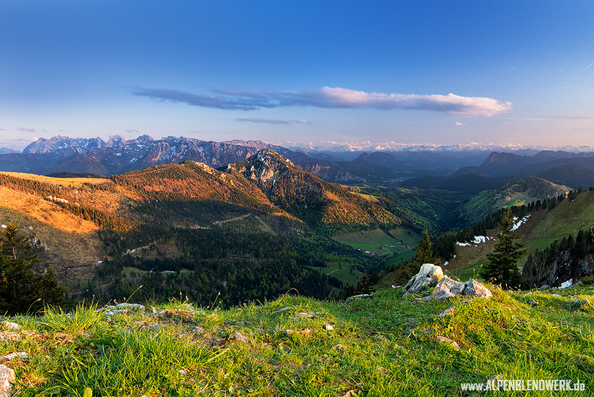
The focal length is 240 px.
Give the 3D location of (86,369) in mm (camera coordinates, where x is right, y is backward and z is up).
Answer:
(-3745, -4176, -3042)

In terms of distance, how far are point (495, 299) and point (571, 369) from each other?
4.46 meters

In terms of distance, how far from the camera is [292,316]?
8.70 meters

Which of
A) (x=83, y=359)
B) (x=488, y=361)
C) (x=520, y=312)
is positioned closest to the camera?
(x=83, y=359)

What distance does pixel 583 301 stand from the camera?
10492 millimetres

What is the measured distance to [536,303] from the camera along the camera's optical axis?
10562 millimetres

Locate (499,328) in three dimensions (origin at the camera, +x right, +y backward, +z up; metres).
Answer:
(6.26, -7.25, -4.00)

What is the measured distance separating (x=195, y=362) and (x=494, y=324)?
343 inches

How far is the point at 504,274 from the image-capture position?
3928cm

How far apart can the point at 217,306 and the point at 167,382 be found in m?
5.82

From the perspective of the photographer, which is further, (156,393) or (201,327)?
(201,327)

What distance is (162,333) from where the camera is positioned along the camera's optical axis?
207 inches

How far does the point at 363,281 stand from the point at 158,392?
45.1m

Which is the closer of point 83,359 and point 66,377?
point 66,377

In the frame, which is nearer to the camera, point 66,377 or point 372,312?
point 66,377

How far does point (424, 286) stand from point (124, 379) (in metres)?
14.2

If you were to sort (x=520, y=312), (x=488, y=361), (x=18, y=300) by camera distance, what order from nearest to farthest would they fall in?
(x=488, y=361)
(x=520, y=312)
(x=18, y=300)

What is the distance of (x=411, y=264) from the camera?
2045 inches

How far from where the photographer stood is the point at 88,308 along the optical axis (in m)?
6.72

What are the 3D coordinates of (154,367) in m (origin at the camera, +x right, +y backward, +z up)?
(-2.49, -4.10, -2.95)

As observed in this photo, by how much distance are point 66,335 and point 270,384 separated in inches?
176

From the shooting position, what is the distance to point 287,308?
9570 millimetres

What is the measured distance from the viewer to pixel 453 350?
6281 millimetres
